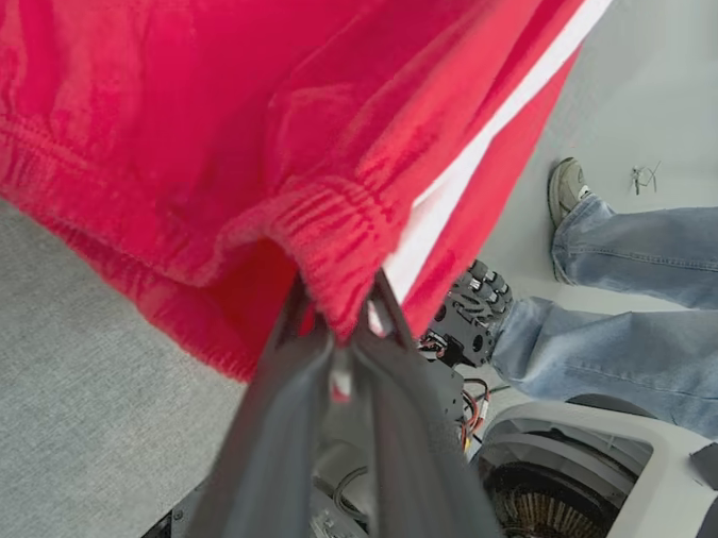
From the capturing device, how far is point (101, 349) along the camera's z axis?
0.188 metres

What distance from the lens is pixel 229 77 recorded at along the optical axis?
191 millimetres

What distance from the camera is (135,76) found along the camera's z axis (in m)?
0.166

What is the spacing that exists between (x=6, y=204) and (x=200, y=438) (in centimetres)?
13.3

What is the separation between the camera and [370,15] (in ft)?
0.771

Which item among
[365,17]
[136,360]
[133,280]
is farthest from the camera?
[365,17]

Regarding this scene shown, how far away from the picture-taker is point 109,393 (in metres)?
0.195

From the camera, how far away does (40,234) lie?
163 millimetres

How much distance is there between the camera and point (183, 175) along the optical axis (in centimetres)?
17.8

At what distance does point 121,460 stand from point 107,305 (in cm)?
6.9

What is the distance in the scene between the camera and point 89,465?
19.8 cm

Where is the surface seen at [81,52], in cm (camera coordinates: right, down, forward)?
(-8.7, -6.8, 15.3)

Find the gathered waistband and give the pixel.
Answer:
[327, 217]

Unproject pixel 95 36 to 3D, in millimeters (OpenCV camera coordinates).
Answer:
(-84, -74, 155)

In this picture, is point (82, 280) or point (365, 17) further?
point (365, 17)

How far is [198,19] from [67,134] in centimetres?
6.4

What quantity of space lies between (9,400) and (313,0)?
19.5cm

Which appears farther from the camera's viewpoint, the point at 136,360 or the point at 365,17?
the point at 365,17
